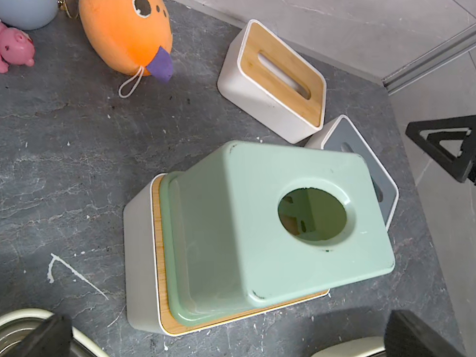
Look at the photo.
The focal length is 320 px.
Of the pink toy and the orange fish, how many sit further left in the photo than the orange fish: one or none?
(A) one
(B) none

A

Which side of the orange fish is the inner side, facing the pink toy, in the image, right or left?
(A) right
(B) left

B

